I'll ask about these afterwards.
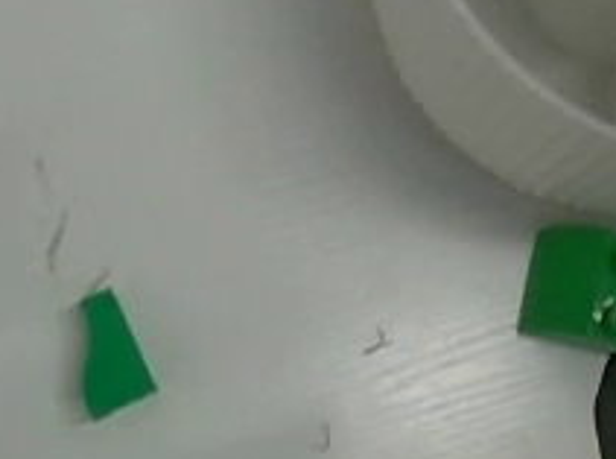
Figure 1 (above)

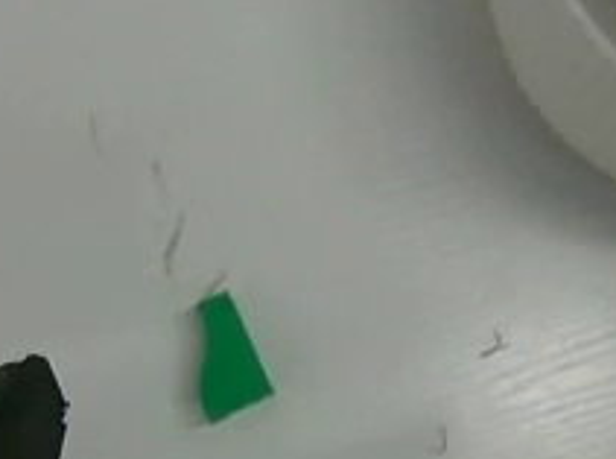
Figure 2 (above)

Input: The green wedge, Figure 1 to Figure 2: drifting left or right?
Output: right
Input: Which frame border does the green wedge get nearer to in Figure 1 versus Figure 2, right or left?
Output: left
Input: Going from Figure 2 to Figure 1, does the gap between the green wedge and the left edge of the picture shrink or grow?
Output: shrink
